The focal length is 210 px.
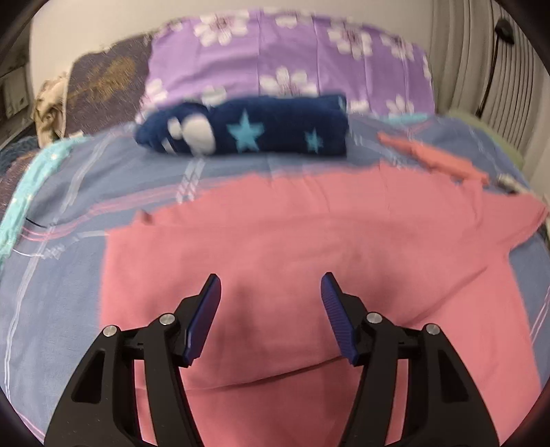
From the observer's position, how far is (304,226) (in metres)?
0.18

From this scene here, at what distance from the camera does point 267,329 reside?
12.3cm

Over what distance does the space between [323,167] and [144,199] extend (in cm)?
22.2

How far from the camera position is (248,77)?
0.68 m

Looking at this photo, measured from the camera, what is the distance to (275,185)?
223 millimetres

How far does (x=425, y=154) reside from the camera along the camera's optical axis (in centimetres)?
29.3

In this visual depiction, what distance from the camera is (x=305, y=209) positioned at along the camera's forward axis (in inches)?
7.77

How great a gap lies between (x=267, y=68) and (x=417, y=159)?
0.69 metres

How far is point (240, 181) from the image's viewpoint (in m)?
0.23

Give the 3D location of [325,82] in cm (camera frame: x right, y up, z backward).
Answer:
(22.0, 58.9, -72.3)

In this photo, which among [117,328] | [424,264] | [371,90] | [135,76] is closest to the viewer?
[117,328]

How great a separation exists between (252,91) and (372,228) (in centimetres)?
74.6

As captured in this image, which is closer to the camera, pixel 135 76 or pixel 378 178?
pixel 378 178

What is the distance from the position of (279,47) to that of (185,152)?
70.7cm

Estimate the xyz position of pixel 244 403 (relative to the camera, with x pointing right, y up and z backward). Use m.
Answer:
(-0.016, -0.103, -0.088)

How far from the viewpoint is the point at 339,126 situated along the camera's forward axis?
24.1 cm

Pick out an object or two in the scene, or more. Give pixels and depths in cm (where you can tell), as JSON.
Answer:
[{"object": "striped bedsheet", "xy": [51, 292]}, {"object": "pink garment", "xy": [309, 247], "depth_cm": 16.8}]
